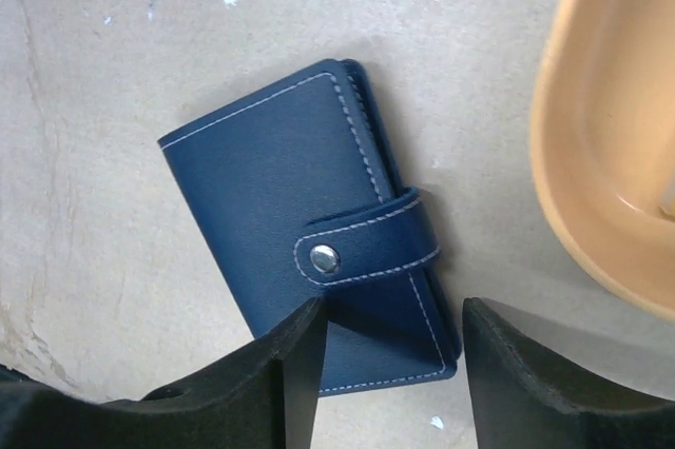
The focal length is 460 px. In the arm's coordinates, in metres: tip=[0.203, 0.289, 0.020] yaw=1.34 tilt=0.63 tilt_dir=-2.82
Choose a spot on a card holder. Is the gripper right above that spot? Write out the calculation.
Card holder: pixel (313, 223)
Spot straight below the gripper: (393, 307)
Error right in the picture ≈ -0.022 m
Error up in the picture ≈ 0.028 m
Picture right, in the arm's axes = (cos(yaw), sin(yaw)) = (cos(1.34), sin(1.34)) = (0.229, 0.973)
Picture up, in the arm's axes = (-sin(yaw), cos(yaw)) = (-0.973, 0.229)
Move = error right × picture right + error up × picture up = -0.022 × (0.229, 0.973) + 0.028 × (-0.973, 0.229) = (-0.032, -0.015) m
Target = tip + move = (0.203, 0.289) + (-0.032, -0.015) = (0.171, 0.274) m
Distance to move = √((-0.032)² + (-0.015)²) = 0.035 m
Lined up (within 0.02 m)? 0.035 ≥ 0.02, so no
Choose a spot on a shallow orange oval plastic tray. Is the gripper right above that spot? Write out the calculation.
Shallow orange oval plastic tray: pixel (640, 53)
Spot straight below the gripper: (393, 307)
Error right in the picture ≈ 0.060 m
Error up in the picture ≈ 0.075 m
Picture right, in the arm's axes = (cos(yaw), sin(yaw)) = (cos(1.34), sin(1.34)) = (0.229, 0.973)
Picture up, in the arm's axes = (-sin(yaw), cos(yaw)) = (-0.973, 0.229)
Move = error right × picture right + error up × picture up = 0.060 × (0.229, 0.973) + 0.075 × (-0.973, 0.229) = (-0.059, 0.076) m
Target = tip + move = (0.203, 0.289) + (-0.059, 0.076) = (0.144, 0.365) m
Distance to move = √((-0.059)² + 0.076²) = 0.096 m
Lined up (within 0.02 m)? 0.096 ≥ 0.02, so no
